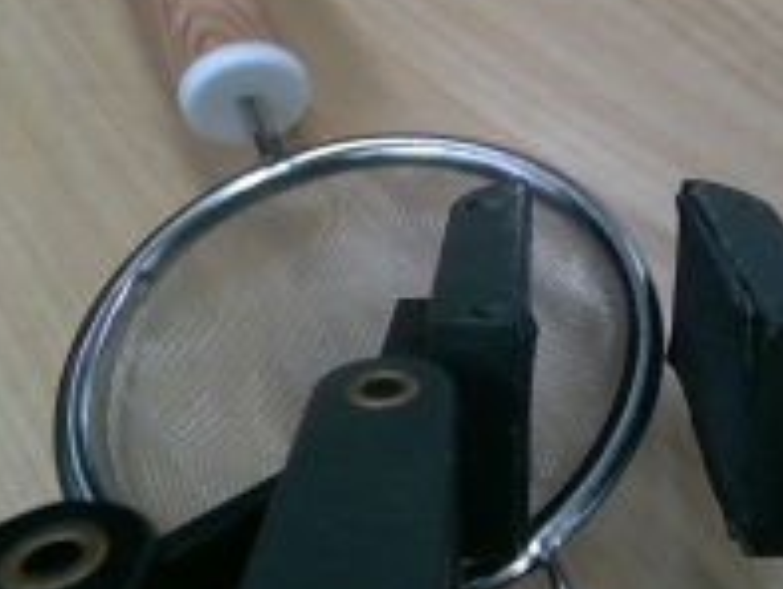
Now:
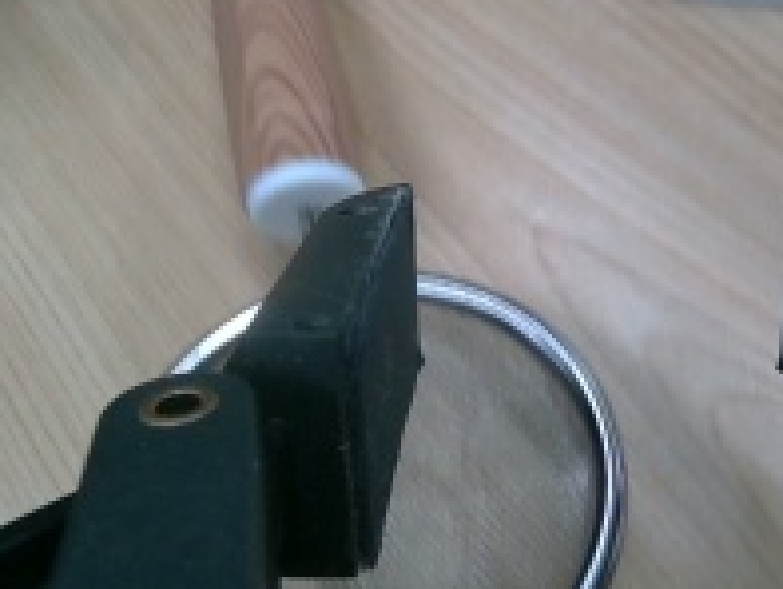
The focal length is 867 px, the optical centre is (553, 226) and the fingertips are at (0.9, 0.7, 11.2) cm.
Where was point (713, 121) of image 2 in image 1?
[711, 84]
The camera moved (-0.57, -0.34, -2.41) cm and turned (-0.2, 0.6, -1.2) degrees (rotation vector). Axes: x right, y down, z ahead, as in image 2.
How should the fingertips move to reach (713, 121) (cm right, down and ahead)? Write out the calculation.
Same point in image 1: (711, 84)
Lens distortion: small
Corrected for the turn = (711, 84) rotated by (0.2, -0.6, 1.2) degrees = (705, 84)
Shift in y = 84 - 121 = -37 px
Pixels from centre = 84 - 226 = -142 px
Depth = (focal length × move down - pixels from centre × move ahead) / shift = (867 × (-0.34) - (-142) × (-2.41)) / (-37) = (-294.78 - 342.22) / (-37) = -637 / (-37) = 17.2 cm
Right of the camera = (x - centre x) × depth / focal length = (713 - 553) × 17.2 / 867 = 3.2 cm
Down from the camera = (y - centre y) × depth / focal length = (121 - 226) × 17.2 / 867 = -2.1 cm
From the fingertips = (right, down, depth) - fingertips = (3.2, -2.1, 17.2) - (0.9, 0.7, 11.2) = (2.3, -2.8, 6.0) cm
Is that point where the fingertips would close? no
